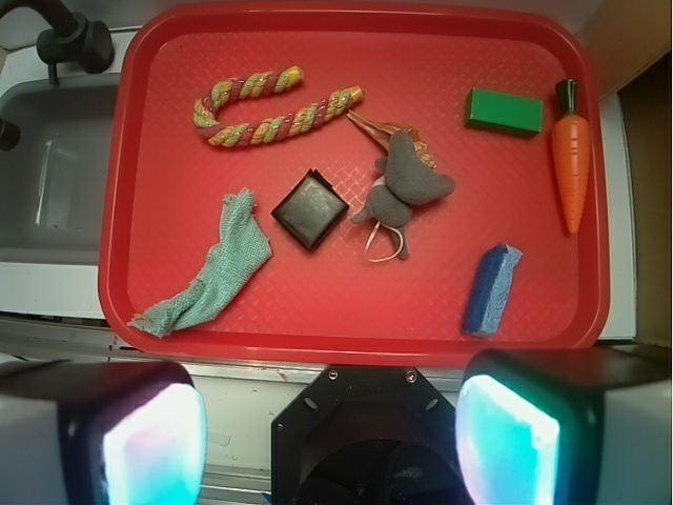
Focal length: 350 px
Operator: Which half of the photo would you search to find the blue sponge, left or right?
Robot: right
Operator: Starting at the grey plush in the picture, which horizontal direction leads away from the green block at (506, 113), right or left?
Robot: left
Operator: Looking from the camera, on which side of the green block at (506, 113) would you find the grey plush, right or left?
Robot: left
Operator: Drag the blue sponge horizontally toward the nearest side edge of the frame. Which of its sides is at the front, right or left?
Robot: right
